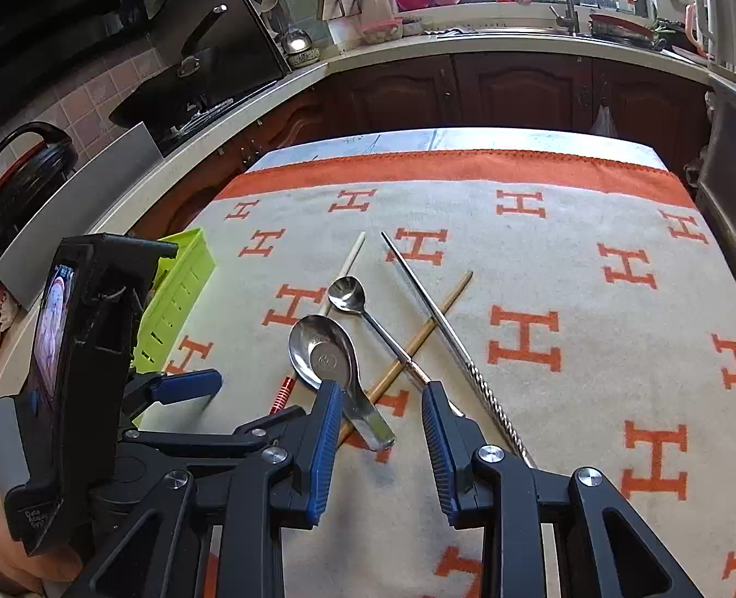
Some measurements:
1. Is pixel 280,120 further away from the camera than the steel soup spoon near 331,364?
Yes
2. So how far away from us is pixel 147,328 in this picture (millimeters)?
249
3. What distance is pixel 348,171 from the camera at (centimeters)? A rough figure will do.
41
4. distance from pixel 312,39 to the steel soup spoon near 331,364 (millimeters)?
1143
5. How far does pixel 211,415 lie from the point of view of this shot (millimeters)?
216
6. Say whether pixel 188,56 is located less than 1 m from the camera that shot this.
Yes
